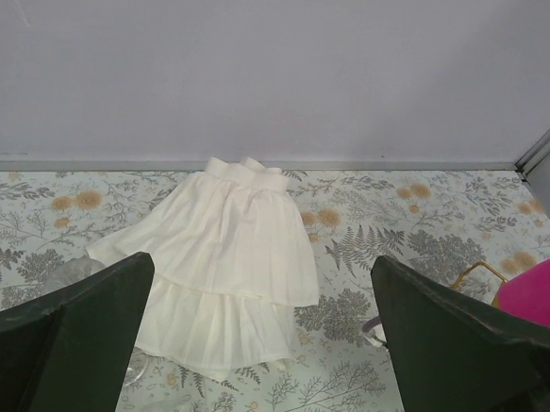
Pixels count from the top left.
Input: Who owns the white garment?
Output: Can't tell from the photo
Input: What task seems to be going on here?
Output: Handling or folding a garment
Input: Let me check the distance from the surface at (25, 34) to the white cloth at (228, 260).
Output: approximately 397 mm
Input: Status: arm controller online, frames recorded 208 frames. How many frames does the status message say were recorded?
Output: 208 frames
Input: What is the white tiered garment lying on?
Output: It is lying on a surface with a floral and leaf print.
